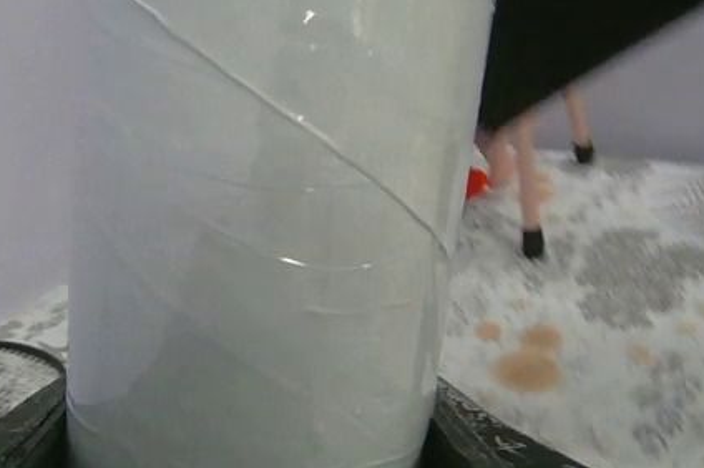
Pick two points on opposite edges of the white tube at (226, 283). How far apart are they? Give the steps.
Physical size ≈ 5.1 cm
Opposite edges: (72, 279), (445, 289)
Apparent size = √((445 - 72)² + (289 - 279)²) = 373 px
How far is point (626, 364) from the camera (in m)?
0.484
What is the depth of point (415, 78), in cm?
8.5
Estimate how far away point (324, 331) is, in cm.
8.8
